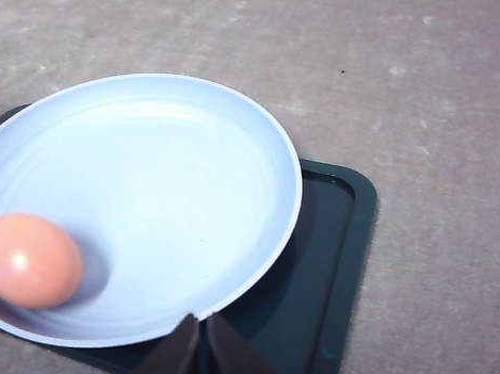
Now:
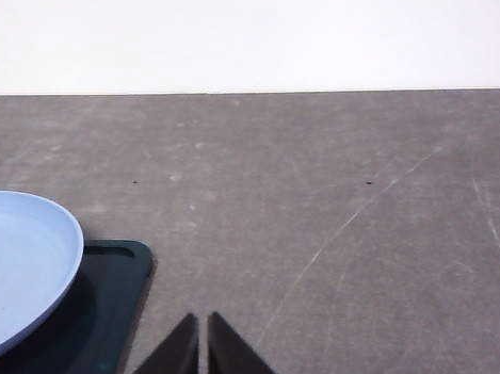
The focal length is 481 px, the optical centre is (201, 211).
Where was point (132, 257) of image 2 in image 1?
[351, 194]
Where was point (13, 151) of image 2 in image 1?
[190, 5]
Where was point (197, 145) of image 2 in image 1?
[426, 20]
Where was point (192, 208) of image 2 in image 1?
[423, 124]
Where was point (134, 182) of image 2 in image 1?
[342, 72]
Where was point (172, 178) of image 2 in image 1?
[392, 71]
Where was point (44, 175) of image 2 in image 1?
[229, 46]
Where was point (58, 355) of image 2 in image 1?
[268, 318]
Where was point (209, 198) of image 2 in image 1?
[447, 112]
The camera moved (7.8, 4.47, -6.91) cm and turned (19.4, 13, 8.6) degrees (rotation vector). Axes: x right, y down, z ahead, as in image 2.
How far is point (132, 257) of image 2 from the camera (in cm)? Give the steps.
In image 1: (351, 194)
Lens distortion: small
With the camera's turn undone = (351, 194) rotated by (-19.4, -13, -8.6) degrees = (248, 344)
Disparity in x = 248 - 132 = 116 px
Pixels from centre = 248 - 201 = 47 px
Depth = (focal length · move right - pixels from centre · move ahead) / disparity = (481 · 7.8 - 47 · (-6.91)) / 116 = (3751.8 - (-324.77)) / 116 = 4076.57 / 116 = 35.1 cm
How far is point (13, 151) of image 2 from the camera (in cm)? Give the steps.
In image 1: (190, 5)
Lens distortion: small
With the camera's turn undone = (190, 5) rotated by (-19.4, -13, -8.6) degrees = (65, 187)
Disparity in x = 65 - 13 = 52 px
Pixels from centre = 65 - 201 = -136 px
Depth = (focal length · move right - pixels from centre · move ahead) / disparity = (481 · 7.8 - (-136) · (-6.91)) / 52 = (3751.8 - 939.76) / 52 = 2812.04 / 52 = 54.1 cm
